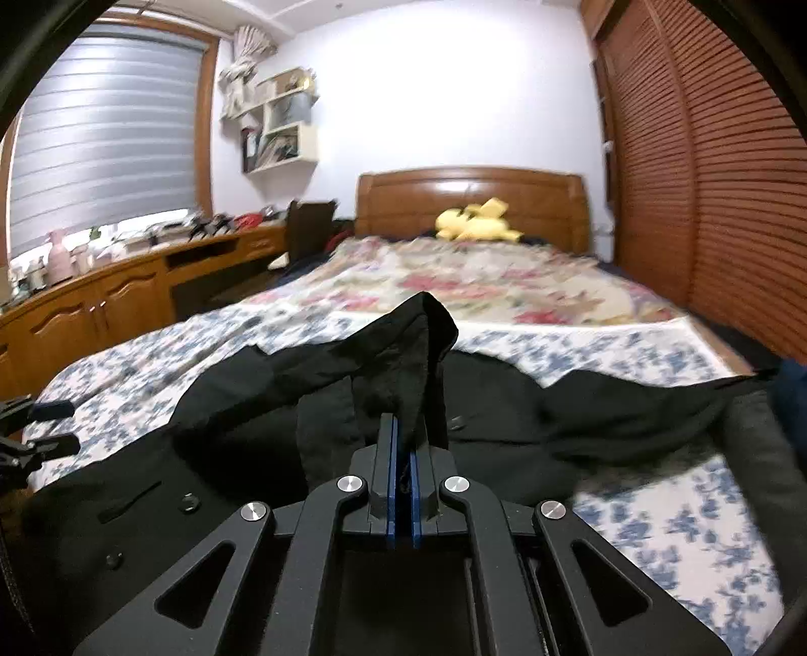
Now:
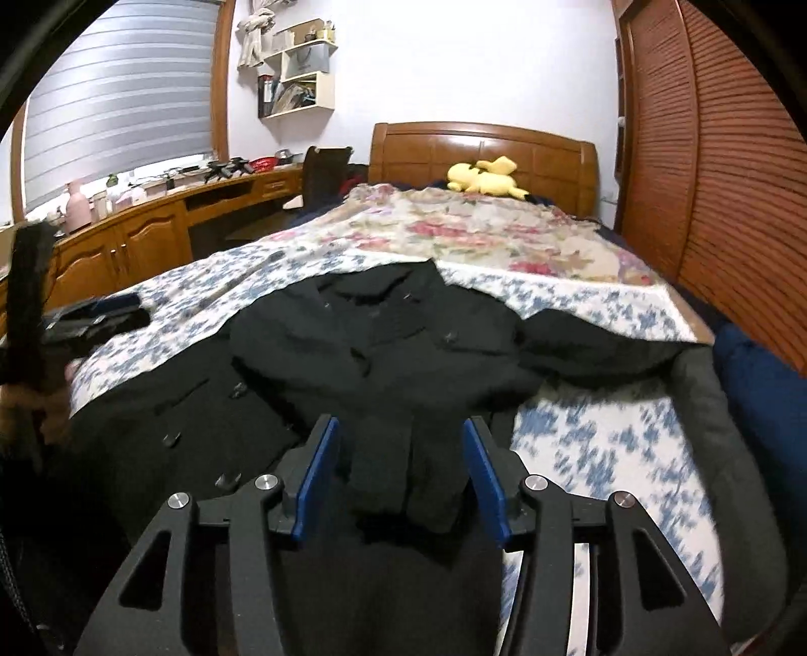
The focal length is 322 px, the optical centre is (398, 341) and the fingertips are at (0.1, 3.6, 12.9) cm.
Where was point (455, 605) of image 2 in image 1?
out of view
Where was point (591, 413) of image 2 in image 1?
[641, 500]
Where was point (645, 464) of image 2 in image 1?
[708, 550]
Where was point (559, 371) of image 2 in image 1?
[599, 456]
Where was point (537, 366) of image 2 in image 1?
[573, 455]
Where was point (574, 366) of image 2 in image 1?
[615, 445]
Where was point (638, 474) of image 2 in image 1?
[703, 564]
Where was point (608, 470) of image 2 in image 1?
[671, 572]
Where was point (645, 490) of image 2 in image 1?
[711, 581]
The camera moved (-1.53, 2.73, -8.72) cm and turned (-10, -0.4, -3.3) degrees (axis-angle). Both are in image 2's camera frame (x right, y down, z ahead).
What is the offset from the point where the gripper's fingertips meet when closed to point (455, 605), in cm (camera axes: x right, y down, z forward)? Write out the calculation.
In image 1: out of view, so can't triangulate
Depth ≈ 12.9 cm
Right of the camera ≈ 3.1 cm
Down from the camera ≈ 14.4 cm
From the fingertips = (right, down, depth) - fingertips = (3.1, 14.4, 12.9) - (0.1, 3.6, 12.9) = (3.0, 10.8, 0.0) cm
Between the fingers? no
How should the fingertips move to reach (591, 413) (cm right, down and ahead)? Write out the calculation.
In image 1: (641, 500)
Lens distortion: too large to triangulate
Depth ≈ 26.5 cm
Right of the camera ≈ 18.8 cm
Down from the camera ≈ 7.0 cm
From the fingertips = (right, down, depth) - fingertips = (18.8, 7.0, 26.5) - (0.1, 3.6, 12.9) = (18.7, 3.4, 13.6) cm
Between the fingers? no
